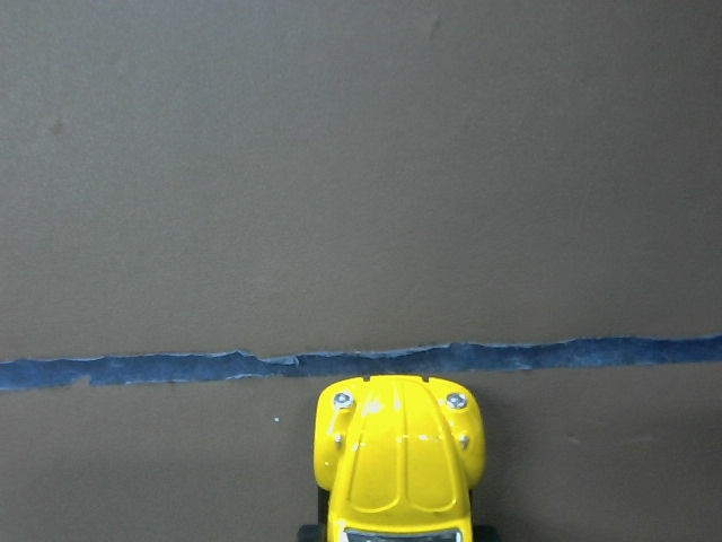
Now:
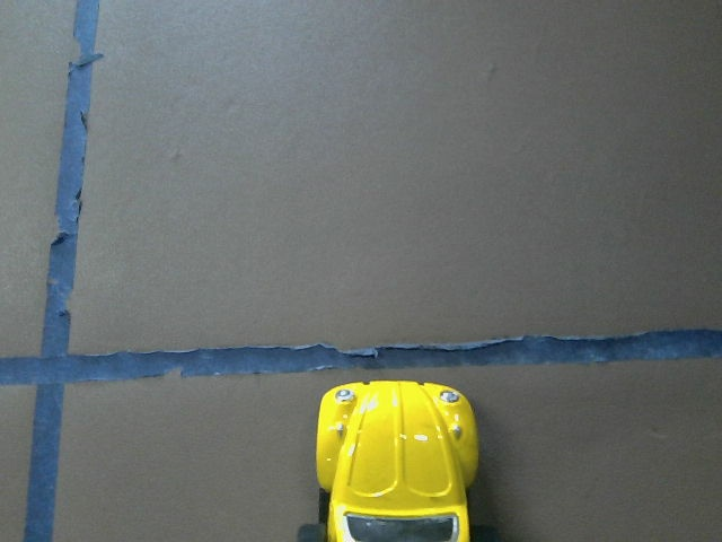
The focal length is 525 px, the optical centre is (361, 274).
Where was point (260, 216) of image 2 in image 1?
[163, 205]
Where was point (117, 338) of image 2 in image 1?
[14, 344]
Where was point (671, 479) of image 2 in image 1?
[580, 479]
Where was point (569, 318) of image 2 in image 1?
[499, 325]
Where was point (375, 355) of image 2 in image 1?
[295, 363]
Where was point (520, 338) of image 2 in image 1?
[447, 345]
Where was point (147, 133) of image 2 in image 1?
[17, 95]
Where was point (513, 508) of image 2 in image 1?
hidden
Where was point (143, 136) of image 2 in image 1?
[13, 98]
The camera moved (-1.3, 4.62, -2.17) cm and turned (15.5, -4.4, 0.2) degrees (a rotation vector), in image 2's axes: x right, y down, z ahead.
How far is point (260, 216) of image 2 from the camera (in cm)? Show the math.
Match in image 1: (163, 205)
Lens distortion: small
Corrected for the turn = (163, 205) rotated by (-15.5, 4.4, -0.2) degrees = (208, 349)
Parallax in y = 349 − 216 = 133 px
Pixels from centre = 349 − 274 = 75 px
Depth = (focal length × move down − pixels from centre × move ahead) ÷ parallax = (525 × 4.62 − 75 × (-2.17)) ÷ 133 = (2425.5 − (-162.75)) ÷ 133 = 2588.25 ÷ 133 = 19.5 cm
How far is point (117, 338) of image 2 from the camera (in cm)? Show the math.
Match in image 1: (14, 344)
Lens distortion: small
Corrected for the turn = (14, 344) rotated by (-15.5, 4.4, -0.2) degrees = (47, 492)
Parallax in y = 492 − 338 = 154 px
Pixels from centre = 492 − 274 = 218 px
Depth = (focal length × move down − pixels from centre × move ahead) ÷ parallax = (525 × 4.62 − 218 × (-2.17)) ÷ 154 = (2425.5 − (-473.06)) ÷ 154 = 2898.56 ÷ 154 = 18.8 cm
